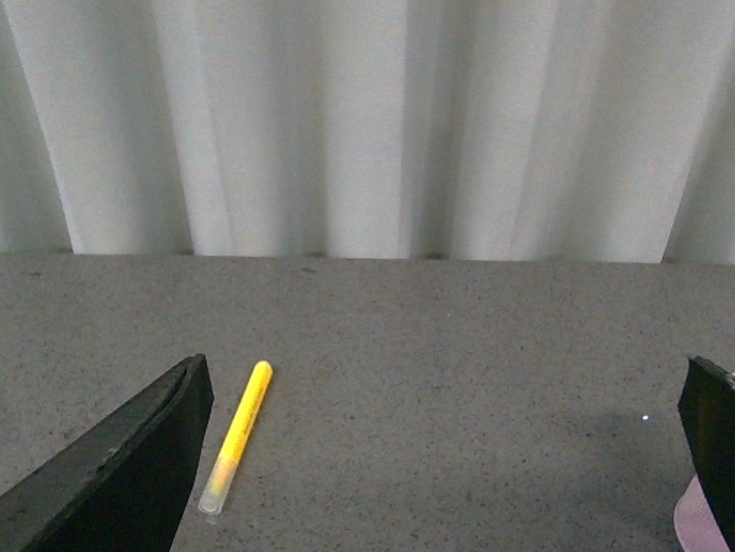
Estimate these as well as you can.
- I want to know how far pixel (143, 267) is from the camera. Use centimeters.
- 62.5 centimeters
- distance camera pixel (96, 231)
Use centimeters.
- 62.8 centimeters
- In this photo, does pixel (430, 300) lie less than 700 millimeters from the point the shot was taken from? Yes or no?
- yes
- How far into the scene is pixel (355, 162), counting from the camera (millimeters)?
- 587 millimeters
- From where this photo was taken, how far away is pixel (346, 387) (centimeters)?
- 47.9 centimeters
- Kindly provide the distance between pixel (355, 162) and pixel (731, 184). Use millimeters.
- 421 millimeters
